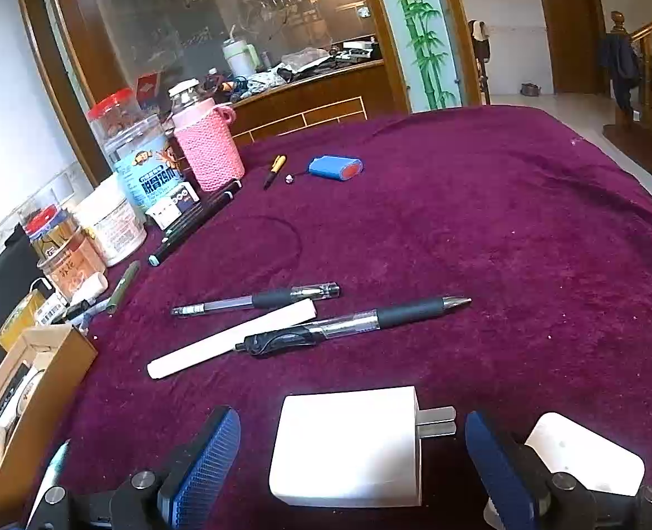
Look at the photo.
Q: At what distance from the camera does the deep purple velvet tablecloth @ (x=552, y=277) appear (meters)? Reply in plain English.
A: Maybe 0.182 m.
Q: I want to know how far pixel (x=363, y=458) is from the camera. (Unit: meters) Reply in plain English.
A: The depth is 0.108 m.
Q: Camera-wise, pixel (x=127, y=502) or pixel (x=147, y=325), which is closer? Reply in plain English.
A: The closer one is pixel (x=127, y=502).
